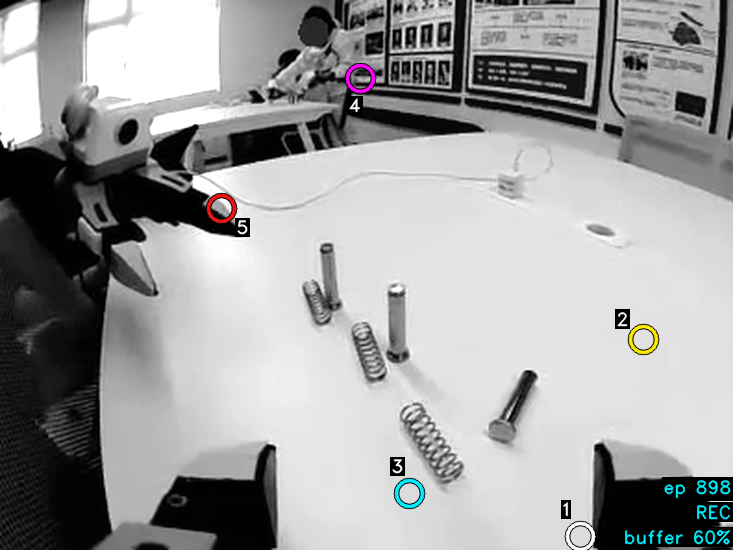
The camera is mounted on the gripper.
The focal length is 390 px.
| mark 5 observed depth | 33 cm |
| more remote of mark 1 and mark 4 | mark 4 |
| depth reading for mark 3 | 18 cm |
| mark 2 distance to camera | 27 cm |
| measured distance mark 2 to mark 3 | 24 cm |
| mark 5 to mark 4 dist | 435 cm |
